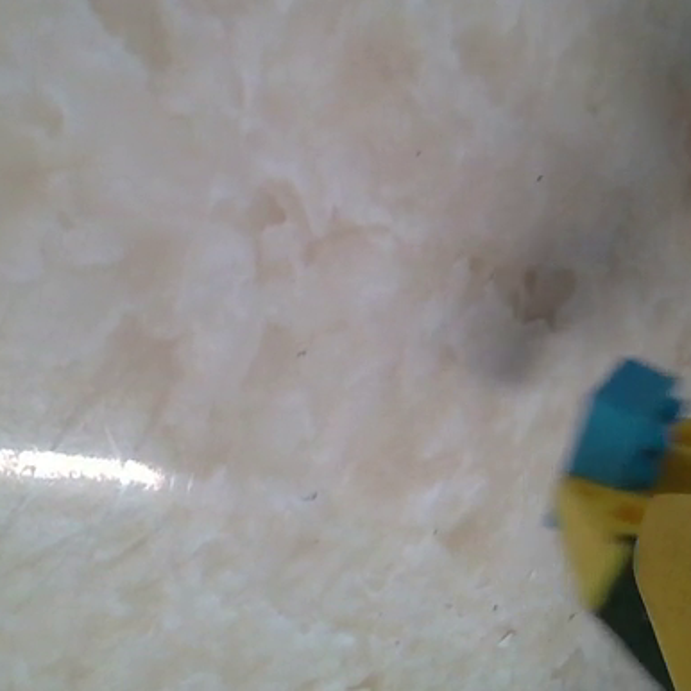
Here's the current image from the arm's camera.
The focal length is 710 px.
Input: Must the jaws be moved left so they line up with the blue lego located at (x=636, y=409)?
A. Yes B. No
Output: B.
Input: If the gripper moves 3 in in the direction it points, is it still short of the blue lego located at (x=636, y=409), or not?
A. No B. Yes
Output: B.
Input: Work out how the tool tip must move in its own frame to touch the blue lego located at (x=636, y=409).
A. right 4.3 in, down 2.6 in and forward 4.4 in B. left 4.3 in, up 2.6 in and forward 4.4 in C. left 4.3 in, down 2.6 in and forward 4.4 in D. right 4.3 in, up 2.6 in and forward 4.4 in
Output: A.
